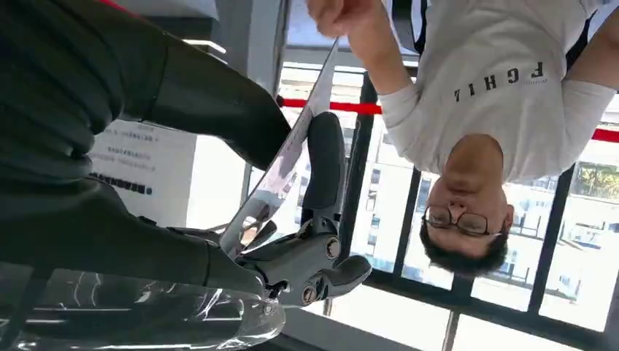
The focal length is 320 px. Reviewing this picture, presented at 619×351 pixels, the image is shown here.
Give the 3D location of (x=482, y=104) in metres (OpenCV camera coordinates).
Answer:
(0.416, -0.176, 0.755)

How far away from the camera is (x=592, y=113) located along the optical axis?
67.6 cm

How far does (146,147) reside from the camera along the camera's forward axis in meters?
3.21

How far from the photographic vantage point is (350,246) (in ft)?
12.36

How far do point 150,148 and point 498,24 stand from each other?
3.21m

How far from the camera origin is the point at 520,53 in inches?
28.66

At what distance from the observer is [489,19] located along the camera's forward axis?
0.76 meters

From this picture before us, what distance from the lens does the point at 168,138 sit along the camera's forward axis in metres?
3.12

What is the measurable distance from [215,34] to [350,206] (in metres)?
2.25

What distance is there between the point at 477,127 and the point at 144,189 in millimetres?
3231

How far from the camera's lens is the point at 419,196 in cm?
348.2

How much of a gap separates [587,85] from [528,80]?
10.7 cm

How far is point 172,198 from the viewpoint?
3111mm

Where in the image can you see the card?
[285,164]

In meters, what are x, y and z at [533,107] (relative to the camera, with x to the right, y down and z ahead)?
(0.509, -0.161, 0.713)
